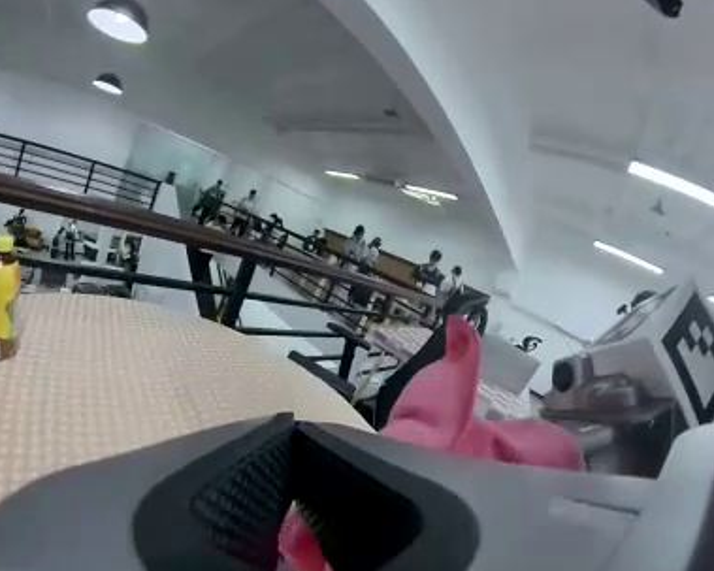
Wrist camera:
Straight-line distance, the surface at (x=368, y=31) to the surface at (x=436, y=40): sixty-seven centimetres.
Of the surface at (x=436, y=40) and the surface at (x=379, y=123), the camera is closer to the surface at (x=436, y=40).
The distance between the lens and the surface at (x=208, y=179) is six hundred fifty-five centimetres.
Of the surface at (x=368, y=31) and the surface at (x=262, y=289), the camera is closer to the surface at (x=368, y=31).
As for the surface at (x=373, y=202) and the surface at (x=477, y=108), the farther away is the surface at (x=373, y=202).
